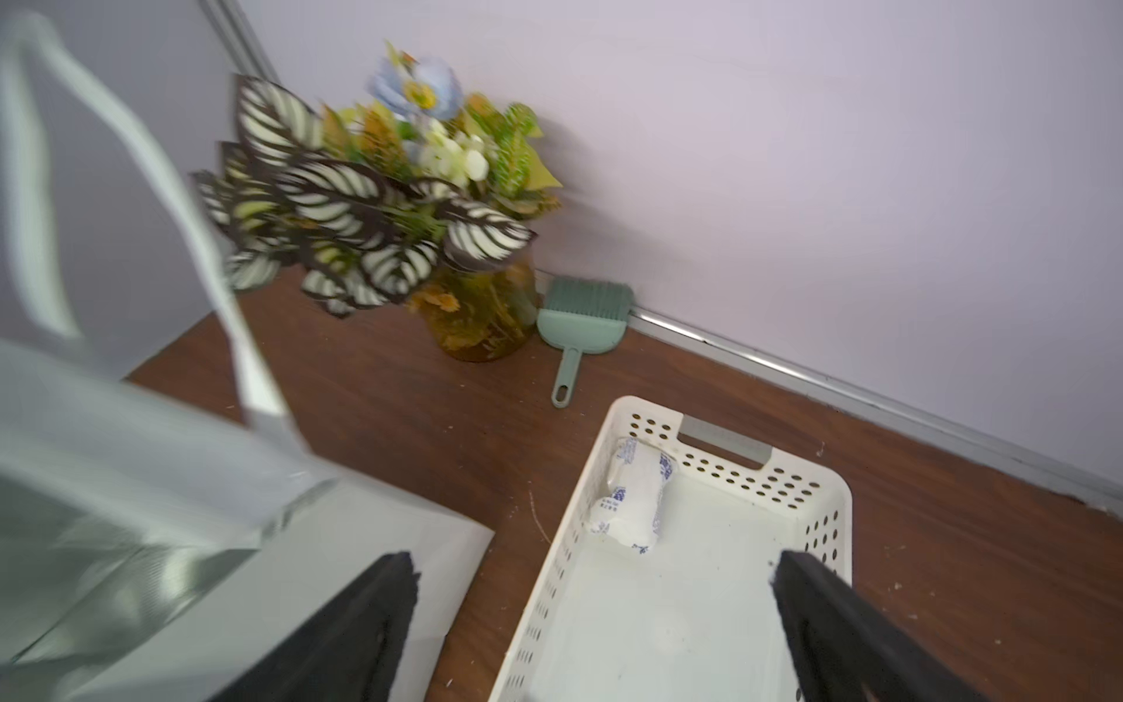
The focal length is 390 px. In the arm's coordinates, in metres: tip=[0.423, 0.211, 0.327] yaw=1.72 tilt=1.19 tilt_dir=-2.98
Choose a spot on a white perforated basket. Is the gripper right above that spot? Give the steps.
White perforated basket: pixel (661, 625)
Going straight down, the gripper lands at: (587, 682)
Gap right in the image ≈ 0.064 m
Gap up in the image ≈ 0.038 m
Image right, in the arm's axes = (cos(yaw), sin(yaw)) = (cos(1.72), sin(1.72)) = (-0.149, 0.989)
Image up, in the arm's axes = (-sin(yaw), cos(yaw)) = (-0.989, -0.149)
Move = gap right × image right + gap up × image up = 0.064 × (-0.149, 0.989) + 0.038 × (-0.989, -0.149) = (-0.047, 0.058) m
Target = tip + move = (0.423, 0.211) + (-0.047, 0.058) = (0.376, 0.269) m
Distance to move = √((-0.047)² + 0.058²) = 0.075 m
Lined up (within 0.02 m)? 0.075 ≥ 0.02, so no
